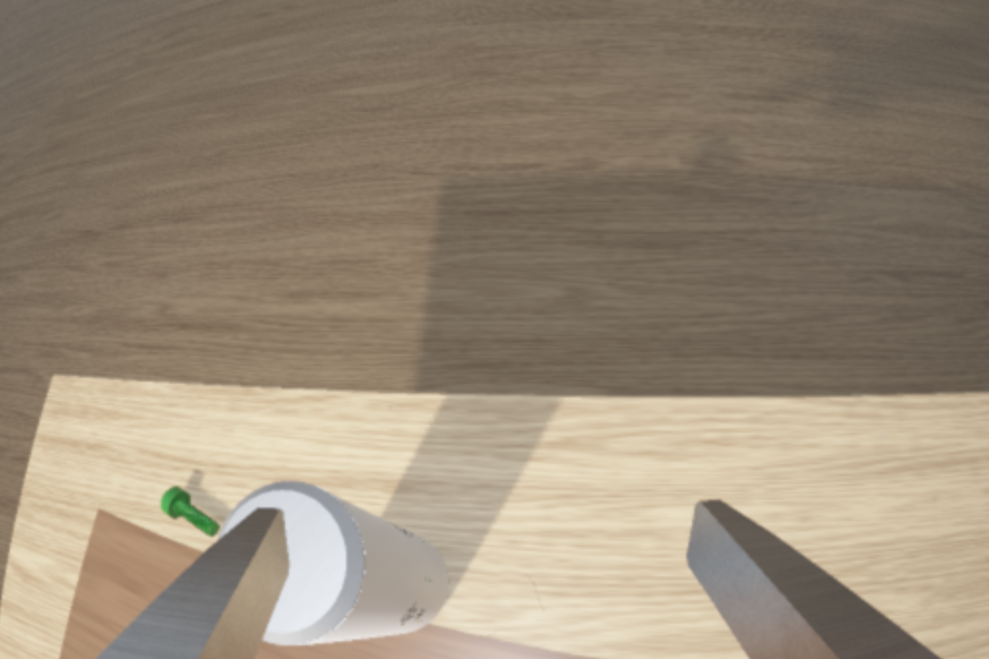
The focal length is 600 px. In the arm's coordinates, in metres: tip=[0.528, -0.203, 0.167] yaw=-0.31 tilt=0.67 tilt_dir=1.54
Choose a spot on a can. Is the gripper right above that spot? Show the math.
Can: at (347, 569)
Where the gripper would land if lowered straight down: (542, 578)
Gap right in the image ≈ -0.050 m
Gap up in the image ≈ -0.002 m
Image right, in the arm's axes = (cos(yaw), sin(yaw)) = (cos(-0.31), sin(-0.31)) = (0.952, -0.305)
Image up, in the arm's axes = (-sin(yaw), cos(yaw)) = (0.305, 0.952)
Move = gap right × image right + gap up × image up = -0.050 × (0.952, -0.305) + (-0.002) × (0.305, 0.952) = (-0.048, 0.013) m
Target = tip + move = (0.528, -0.203) + (-0.048, 0.013) = (0.480, -0.190) m
Length of the move = √((-0.048)² + 0.013²) = 0.050 m
Lined up (within 0.02 m)? 0.050 ≥ 0.02, so no
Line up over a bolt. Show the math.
Bolt: at (185, 508)
Where the gripper would land if lowered straight down: (542, 578)
Gap right in the image ≈ -0.200 m
Gap up in the image ≈ 0.034 m
Image right, in the arm's axes = (cos(yaw), sin(yaw)) = (cos(-0.31), sin(-0.31)) = (0.952, -0.305)
Image up, in the arm's axes = (-sin(yaw), cos(yaw)) = (0.305, 0.952)
Move = gap right × image right + gap up × image up = -0.200 × (0.952, -0.305) + 0.034 × (0.305, 0.952) = (-0.180, 0.093) m
Target = tip + move = (0.528, -0.203) + (-0.180, 0.093) = (0.348, -0.110) m
Length of the move = √((-0.180)² + 0.093²) = 0.203 m
Lined up before the move (within 0.02 m)? 0.203 ≥ 0.02, so no
